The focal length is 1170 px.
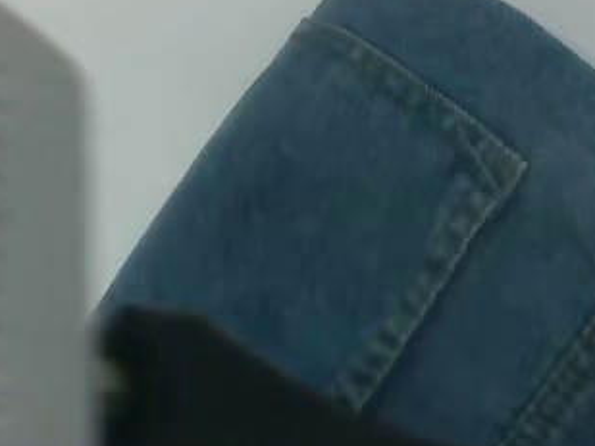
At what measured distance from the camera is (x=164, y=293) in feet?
1.241

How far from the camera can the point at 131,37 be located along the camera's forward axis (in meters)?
0.446

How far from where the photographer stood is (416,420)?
347mm

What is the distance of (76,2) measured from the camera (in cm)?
46.2

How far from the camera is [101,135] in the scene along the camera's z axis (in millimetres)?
438

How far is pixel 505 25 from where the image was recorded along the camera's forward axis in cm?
37.5

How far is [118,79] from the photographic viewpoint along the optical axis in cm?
44.3

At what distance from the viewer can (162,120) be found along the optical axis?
0.431 meters

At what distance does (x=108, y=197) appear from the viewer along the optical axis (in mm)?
429
